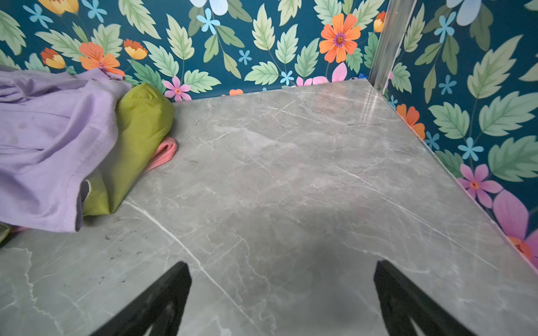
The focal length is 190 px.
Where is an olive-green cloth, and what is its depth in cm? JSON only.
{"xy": [144, 110], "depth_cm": 29.4}
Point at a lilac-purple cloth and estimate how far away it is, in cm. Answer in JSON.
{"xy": [58, 128], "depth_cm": 24.9}
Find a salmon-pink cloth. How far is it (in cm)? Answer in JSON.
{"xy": [165, 152], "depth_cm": 30.6}
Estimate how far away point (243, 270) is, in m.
0.196
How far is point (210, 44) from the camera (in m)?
0.381
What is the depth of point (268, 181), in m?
0.266
